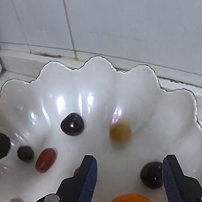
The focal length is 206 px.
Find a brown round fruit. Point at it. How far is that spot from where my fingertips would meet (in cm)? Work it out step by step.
Where the fingertips would meet: pixel (130, 161), depth ≈ 12.9 cm
Brown round fruit: pixel (120, 132), depth ≈ 24.7 cm
Forward = object depth − fingertip depth = 24.7 − 12.9 = 11.8 cm
Right of the fingertips ≈ -1.1 cm
Down from the fingertips ≈ -0.3 cm
Straight-line distance = √(forward² + right² + down²) = √(11.8² + (-1.1)² + (-0.3)²) = 11.9 cm
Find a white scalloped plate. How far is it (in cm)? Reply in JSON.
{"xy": [100, 63], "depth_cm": 25.3}
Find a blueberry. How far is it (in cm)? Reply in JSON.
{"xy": [26, 153], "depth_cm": 22.8}
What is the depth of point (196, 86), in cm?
25.6
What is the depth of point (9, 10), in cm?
27.5
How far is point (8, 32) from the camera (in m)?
0.318
